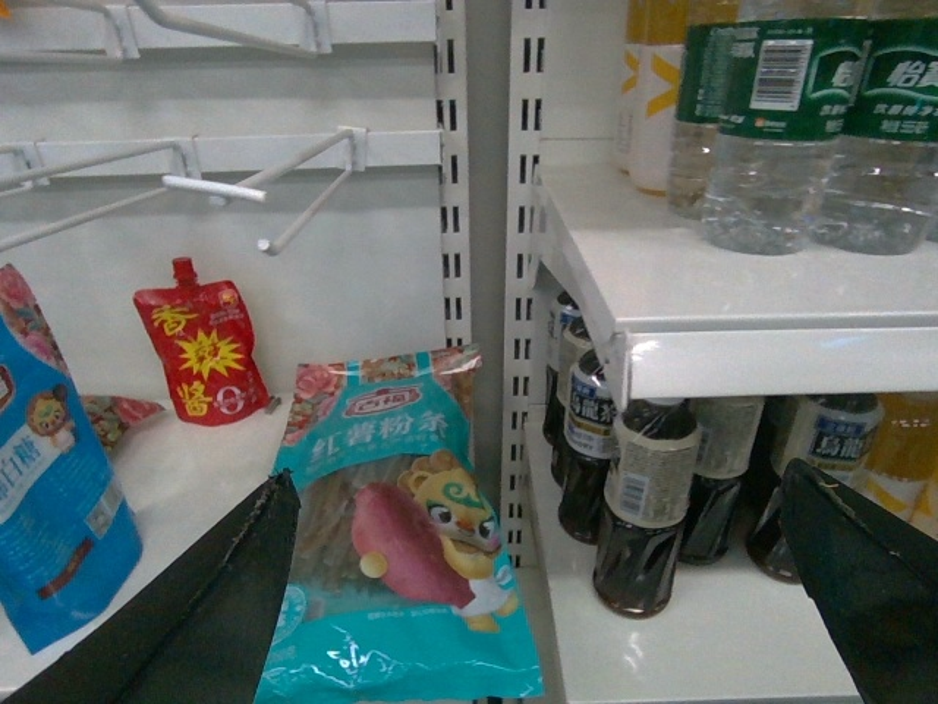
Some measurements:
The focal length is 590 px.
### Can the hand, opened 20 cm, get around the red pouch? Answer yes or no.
yes

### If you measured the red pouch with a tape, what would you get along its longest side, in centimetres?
17.7 cm

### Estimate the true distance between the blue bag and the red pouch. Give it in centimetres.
21.6 cm

